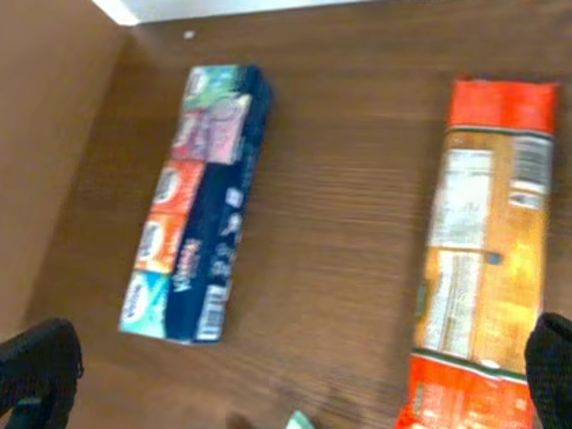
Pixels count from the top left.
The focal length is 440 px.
Question: Before I go further, how long is the multicoloured box?
Answer: 26.2 cm.

Question: the orange packet or the multicoloured box nearer to camera
Answer: The orange packet.

Question: With the gripper opened to 3 cm, will the multicoloured box fit between the fingers? (Y/N)
Answer: N.

